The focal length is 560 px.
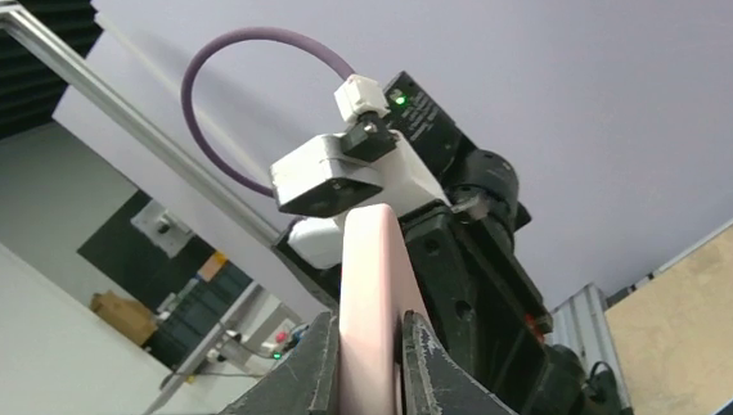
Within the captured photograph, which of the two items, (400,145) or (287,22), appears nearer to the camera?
(400,145)

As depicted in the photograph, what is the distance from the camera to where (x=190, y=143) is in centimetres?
103.9

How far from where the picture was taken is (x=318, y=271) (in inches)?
23.30

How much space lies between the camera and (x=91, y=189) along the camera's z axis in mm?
3619

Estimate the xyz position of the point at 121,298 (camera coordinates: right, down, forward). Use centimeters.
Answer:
(-138.3, 51.9, 314.6)

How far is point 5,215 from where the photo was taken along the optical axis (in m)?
3.18

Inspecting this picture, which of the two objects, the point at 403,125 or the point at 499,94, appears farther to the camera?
the point at 499,94

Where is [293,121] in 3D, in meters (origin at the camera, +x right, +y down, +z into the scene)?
(-0.118, -0.139, 0.934)

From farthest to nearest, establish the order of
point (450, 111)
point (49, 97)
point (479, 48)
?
point (49, 97)
point (450, 111)
point (479, 48)

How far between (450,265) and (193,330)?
10.786 feet

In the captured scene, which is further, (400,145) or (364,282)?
(400,145)

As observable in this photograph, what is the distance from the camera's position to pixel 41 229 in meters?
3.25

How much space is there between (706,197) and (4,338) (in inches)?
117.10

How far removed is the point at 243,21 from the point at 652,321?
0.73 m

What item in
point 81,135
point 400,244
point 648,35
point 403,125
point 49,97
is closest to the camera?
point 400,244

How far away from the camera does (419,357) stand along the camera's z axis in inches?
4.10

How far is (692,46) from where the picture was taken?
68.2 cm

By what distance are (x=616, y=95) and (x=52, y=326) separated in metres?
2.96

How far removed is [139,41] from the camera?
3.233 feet

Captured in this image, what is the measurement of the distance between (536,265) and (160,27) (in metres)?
0.73

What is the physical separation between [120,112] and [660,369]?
2.670 feet

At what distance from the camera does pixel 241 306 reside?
128.2 cm

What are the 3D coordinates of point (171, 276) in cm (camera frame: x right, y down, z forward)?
(-44.4, 16.0, 127.4)
